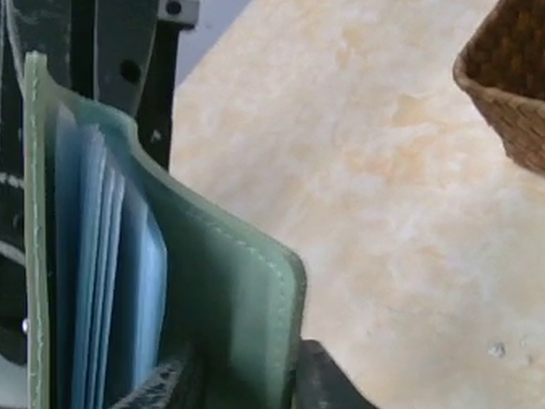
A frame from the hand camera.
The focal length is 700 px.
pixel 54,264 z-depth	12 centimeters
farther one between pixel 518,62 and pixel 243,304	pixel 518,62
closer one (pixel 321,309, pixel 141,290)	pixel 141,290
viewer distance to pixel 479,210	41 centimeters
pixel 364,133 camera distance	52 centimeters
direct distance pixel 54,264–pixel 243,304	3 centimeters
